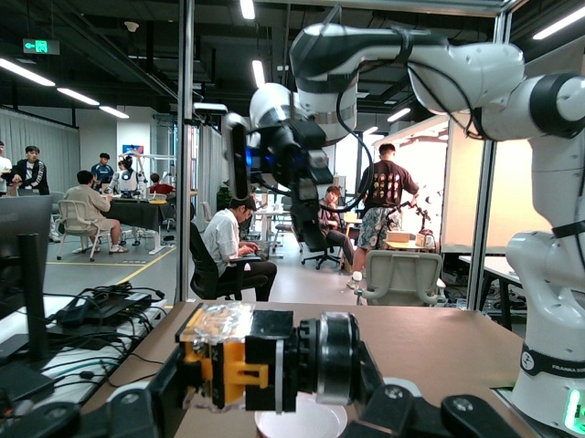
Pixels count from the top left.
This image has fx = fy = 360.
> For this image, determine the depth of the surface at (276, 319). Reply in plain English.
From where the picture was taken, the surface at (276, 319) is about 14.1 centimeters away.
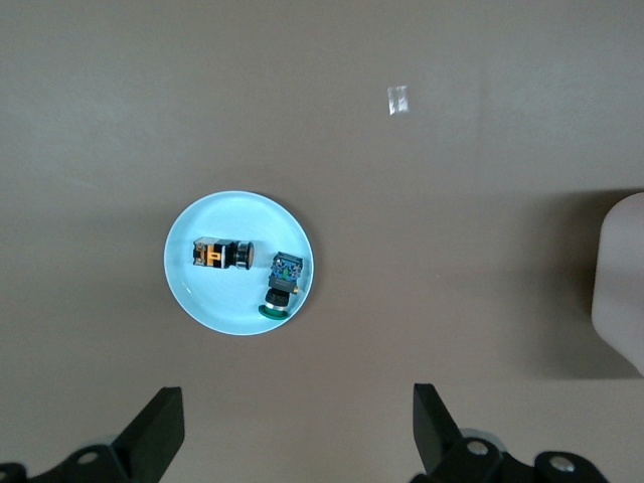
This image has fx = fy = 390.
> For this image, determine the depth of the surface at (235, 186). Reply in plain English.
From where the picture was taken, the surface at (235, 186) is about 47.6 centimeters away.
